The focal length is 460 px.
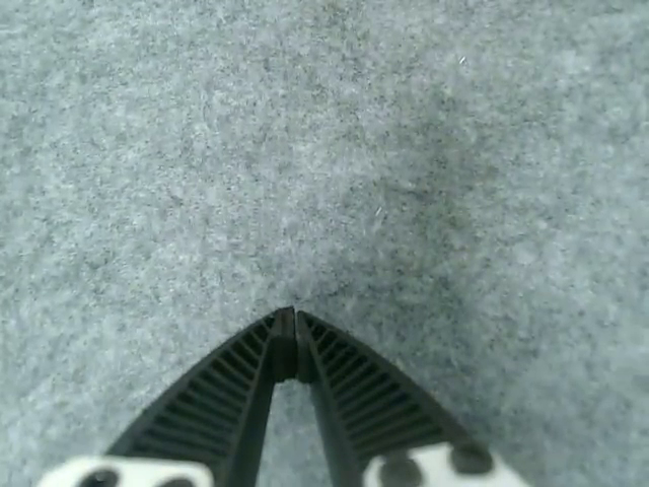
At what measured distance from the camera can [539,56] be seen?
179 millimetres

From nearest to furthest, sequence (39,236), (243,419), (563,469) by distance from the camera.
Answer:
(243,419) → (563,469) → (39,236)

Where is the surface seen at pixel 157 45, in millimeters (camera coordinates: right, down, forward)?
(-67, -81, 188)

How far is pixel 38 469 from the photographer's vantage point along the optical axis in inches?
5.71

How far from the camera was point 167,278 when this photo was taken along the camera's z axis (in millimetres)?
161

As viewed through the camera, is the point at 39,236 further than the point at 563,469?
Yes

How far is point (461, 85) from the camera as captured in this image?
0.580 ft

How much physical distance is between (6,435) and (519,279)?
0.177 meters

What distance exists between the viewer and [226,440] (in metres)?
0.082

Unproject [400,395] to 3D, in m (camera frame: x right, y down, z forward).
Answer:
(0.015, 0.030, 0.091)

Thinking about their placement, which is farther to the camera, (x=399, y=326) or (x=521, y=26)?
(x=521, y=26)

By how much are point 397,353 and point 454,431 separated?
7.1 centimetres

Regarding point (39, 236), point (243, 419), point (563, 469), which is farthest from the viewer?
point (39, 236)

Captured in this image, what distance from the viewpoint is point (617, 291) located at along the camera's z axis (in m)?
0.153

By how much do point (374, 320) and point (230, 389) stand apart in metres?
0.069

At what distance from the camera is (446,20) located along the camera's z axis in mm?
185

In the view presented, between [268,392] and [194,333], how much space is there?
0.055 m

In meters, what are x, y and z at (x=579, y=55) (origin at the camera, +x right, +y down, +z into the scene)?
(0.100, -0.073, 0.178)

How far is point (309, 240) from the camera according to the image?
0.163m

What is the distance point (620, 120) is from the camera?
170 millimetres

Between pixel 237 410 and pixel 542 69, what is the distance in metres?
0.166

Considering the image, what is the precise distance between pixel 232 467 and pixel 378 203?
0.110m

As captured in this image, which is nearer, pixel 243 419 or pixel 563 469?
pixel 243 419
